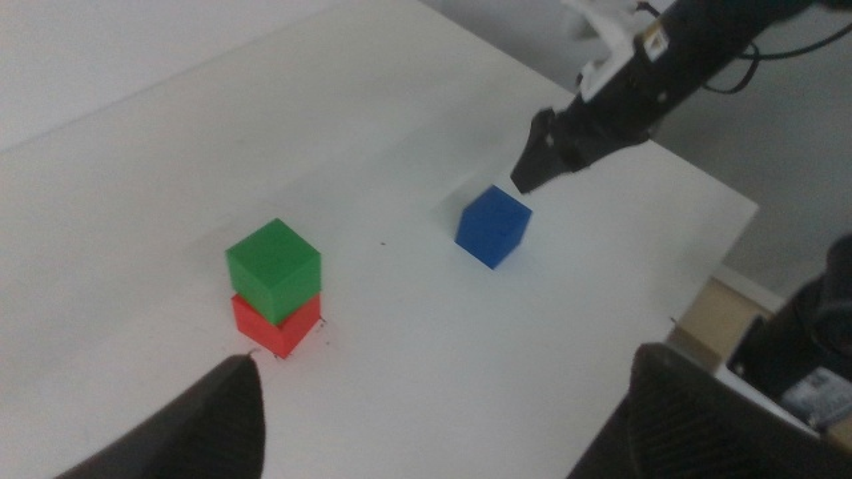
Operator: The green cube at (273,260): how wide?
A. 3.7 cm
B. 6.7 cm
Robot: B.
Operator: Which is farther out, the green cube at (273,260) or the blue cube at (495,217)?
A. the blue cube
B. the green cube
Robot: A.
